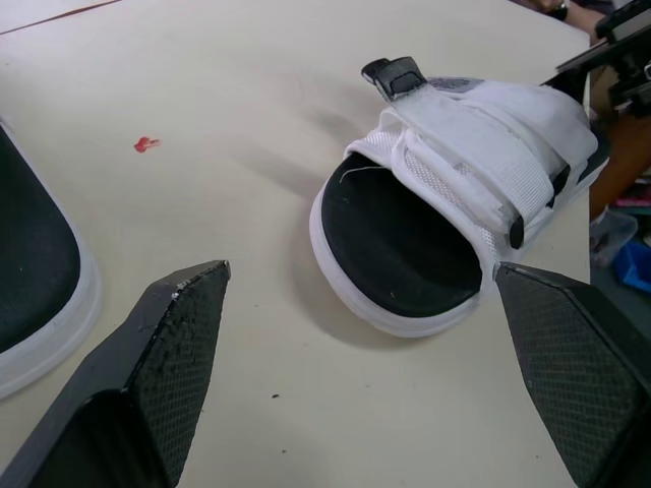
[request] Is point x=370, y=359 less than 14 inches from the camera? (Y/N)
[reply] Y
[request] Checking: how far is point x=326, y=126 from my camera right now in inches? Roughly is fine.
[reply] ~9 inches
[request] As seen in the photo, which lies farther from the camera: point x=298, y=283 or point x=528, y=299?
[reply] point x=298, y=283
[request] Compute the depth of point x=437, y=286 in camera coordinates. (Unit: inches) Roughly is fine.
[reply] ~7 inches
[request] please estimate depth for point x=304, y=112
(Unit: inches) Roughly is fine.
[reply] ~10 inches
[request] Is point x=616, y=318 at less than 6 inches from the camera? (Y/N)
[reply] Y
